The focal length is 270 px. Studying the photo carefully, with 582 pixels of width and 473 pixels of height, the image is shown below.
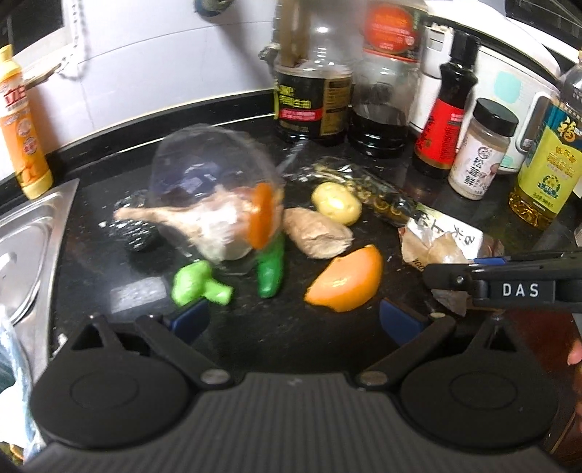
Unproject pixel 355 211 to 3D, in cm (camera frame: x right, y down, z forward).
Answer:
(5.3, -1.8, 22.7)

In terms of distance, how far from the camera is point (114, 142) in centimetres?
32.9

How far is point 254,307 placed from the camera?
19.0cm

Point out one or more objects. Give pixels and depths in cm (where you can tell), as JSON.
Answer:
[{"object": "green pepper", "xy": [270, 273], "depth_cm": 19.4}, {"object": "steel sink", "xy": [25, 247]}, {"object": "potato", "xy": [335, 202], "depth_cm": 22.7}, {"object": "yellow detergent bottle", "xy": [25, 131]}, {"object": "carrot slice", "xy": [259, 214], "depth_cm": 17.2}, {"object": "clear plastic cup", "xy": [214, 174]}]

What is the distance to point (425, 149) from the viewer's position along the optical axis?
29.5 cm

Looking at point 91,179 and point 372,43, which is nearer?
point 372,43

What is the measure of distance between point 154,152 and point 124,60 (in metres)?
0.151

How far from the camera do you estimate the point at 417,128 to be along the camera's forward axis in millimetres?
334

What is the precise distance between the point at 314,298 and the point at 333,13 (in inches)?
13.35

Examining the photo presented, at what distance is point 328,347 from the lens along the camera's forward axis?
0.171 meters

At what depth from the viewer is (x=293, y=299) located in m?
0.196

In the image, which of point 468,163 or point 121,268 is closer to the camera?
point 121,268

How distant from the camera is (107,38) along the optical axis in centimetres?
22.7

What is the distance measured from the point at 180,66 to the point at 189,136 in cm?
25.0

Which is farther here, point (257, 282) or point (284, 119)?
point (284, 119)

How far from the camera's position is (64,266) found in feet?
0.658

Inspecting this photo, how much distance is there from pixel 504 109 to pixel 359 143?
0.651ft

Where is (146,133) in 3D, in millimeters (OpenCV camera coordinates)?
(-223, -150, 347)
